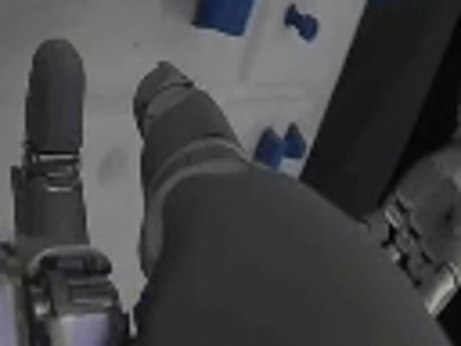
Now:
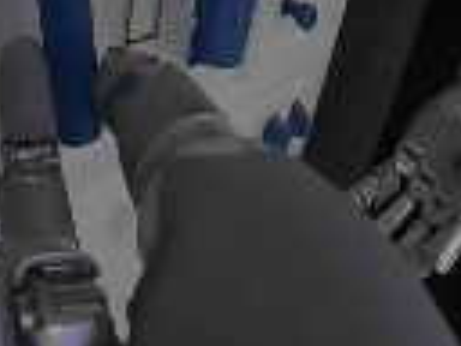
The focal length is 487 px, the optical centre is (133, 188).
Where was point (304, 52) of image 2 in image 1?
[305, 72]
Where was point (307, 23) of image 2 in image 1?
[309, 34]
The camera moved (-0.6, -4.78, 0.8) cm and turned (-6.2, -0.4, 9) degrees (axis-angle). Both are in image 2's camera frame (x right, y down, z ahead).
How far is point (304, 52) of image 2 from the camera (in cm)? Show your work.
Same point in image 1: (305, 72)
Lens distortion: too large to triangulate
Depth by eye ≈ 33.6 cm
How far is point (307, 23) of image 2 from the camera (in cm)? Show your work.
Same point in image 1: (309, 34)
Lens distortion: too large to triangulate
Depth by eye ≈ 26.8 cm
